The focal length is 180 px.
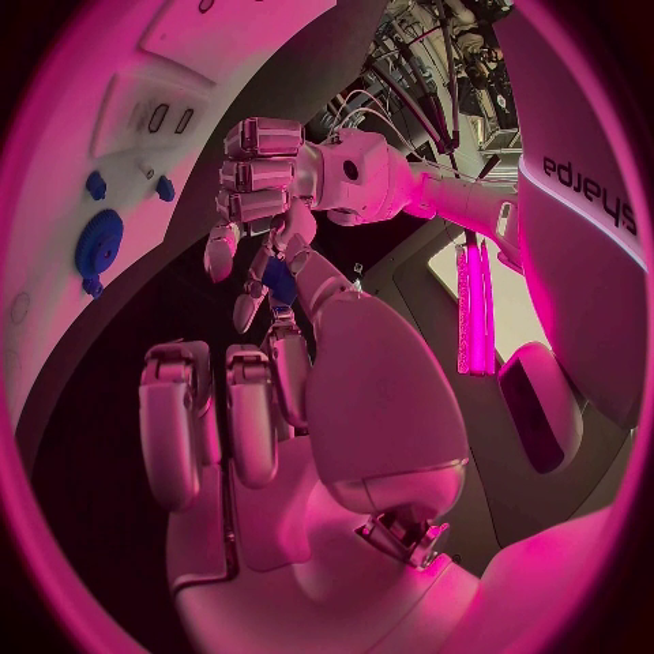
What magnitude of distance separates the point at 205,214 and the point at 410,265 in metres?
2.596

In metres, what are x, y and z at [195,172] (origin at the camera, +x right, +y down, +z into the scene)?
(-0.192, -0.190, 0.203)

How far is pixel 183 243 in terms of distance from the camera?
1.138ft

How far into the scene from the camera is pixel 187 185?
0.685ft

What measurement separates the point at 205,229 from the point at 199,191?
19.6 cm

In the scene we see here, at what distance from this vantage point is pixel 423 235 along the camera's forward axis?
244.4 cm

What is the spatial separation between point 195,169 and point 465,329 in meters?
0.723

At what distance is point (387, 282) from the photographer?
2.605 m

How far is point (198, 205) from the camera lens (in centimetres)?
28.9

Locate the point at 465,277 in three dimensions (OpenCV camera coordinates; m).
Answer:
(0.481, -0.134, 0.493)

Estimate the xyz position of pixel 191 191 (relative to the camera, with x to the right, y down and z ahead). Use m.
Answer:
(-0.220, -0.184, 0.232)

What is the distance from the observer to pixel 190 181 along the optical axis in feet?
0.682

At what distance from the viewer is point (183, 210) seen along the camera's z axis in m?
0.250

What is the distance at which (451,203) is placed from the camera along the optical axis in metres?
0.320

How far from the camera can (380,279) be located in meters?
2.758
